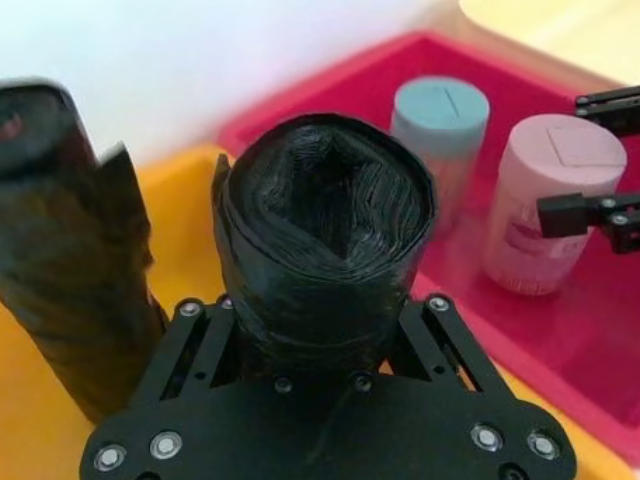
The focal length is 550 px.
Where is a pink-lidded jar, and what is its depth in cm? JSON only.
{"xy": [557, 153], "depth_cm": 24.8}
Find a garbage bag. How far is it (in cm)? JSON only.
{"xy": [47, 221], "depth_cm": 14.6}
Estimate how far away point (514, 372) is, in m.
0.20
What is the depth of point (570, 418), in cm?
18.2
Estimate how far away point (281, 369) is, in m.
0.12
